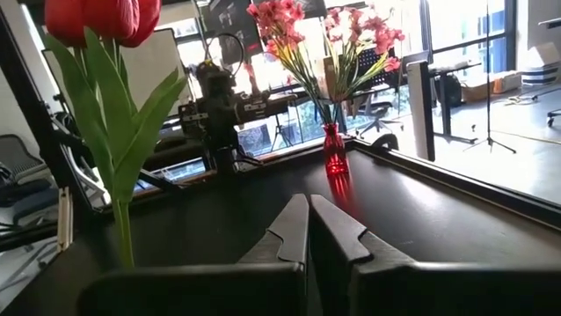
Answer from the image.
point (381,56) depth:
0.534m
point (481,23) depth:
4.285m
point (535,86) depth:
3.933m
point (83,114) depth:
0.195m
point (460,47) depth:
4.339m
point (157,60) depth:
3.043m
